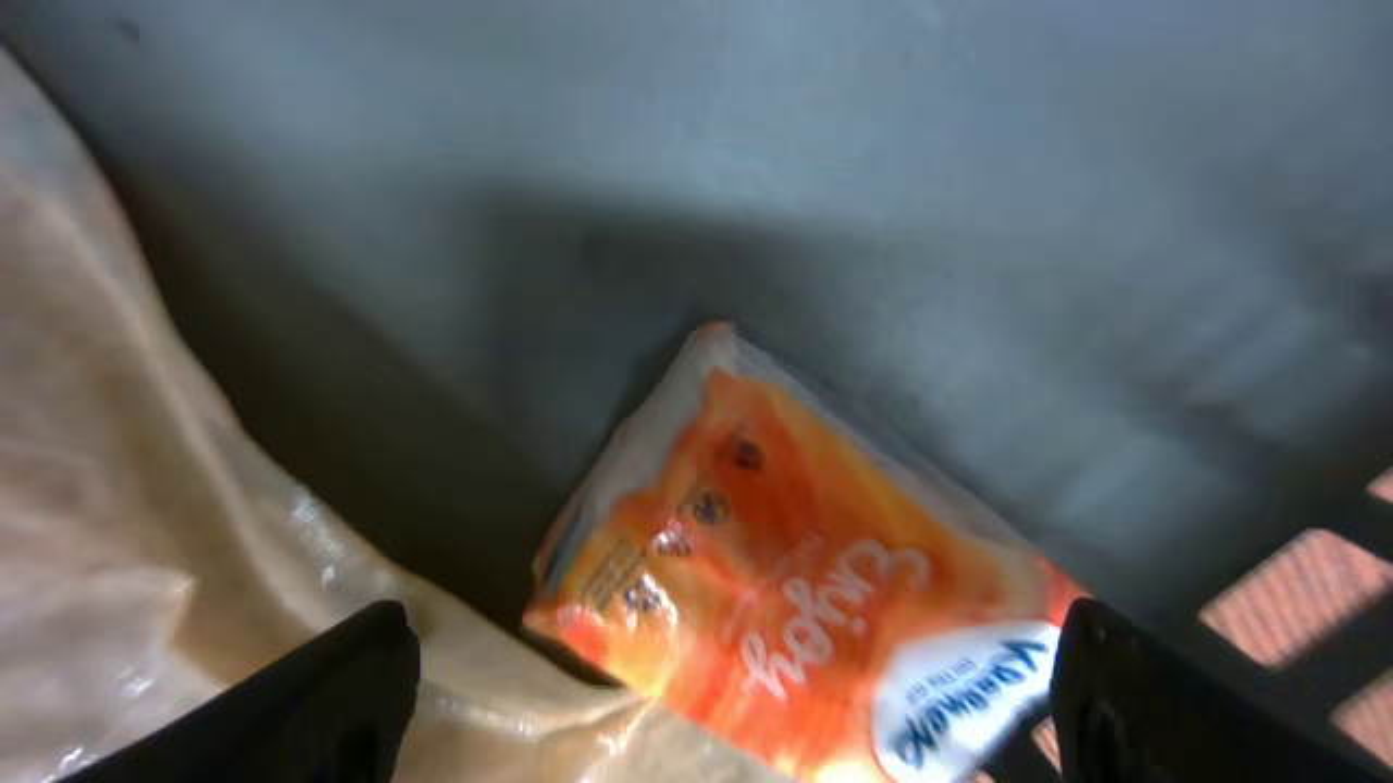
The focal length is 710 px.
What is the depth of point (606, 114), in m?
0.10
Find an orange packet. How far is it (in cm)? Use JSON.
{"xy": [791, 586], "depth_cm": 9.9}
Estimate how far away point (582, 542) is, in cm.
10.1
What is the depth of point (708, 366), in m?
0.10
